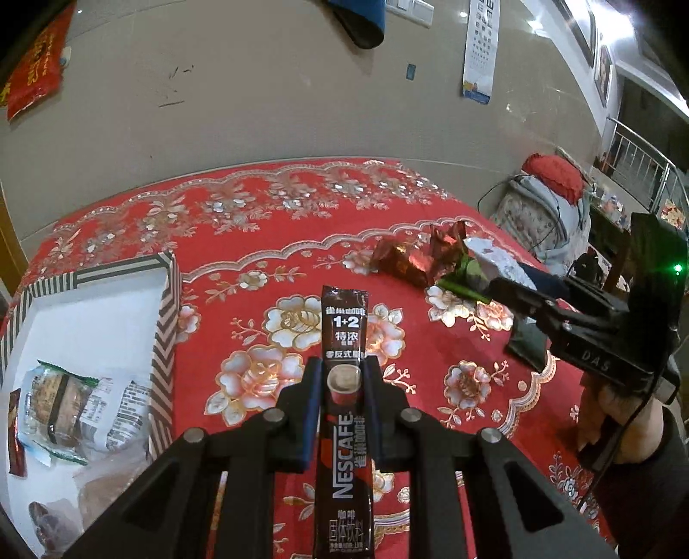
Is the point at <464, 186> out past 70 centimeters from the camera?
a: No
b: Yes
b: Yes
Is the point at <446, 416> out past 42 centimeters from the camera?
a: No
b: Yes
a: No
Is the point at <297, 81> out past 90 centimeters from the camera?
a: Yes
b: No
b: No
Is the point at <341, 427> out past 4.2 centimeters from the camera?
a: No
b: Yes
b: Yes
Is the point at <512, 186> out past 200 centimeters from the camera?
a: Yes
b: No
b: No
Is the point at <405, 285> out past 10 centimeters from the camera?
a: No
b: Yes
b: Yes
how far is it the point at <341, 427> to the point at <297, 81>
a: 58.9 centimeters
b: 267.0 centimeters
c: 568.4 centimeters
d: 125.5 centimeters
a: 58.9 centimeters
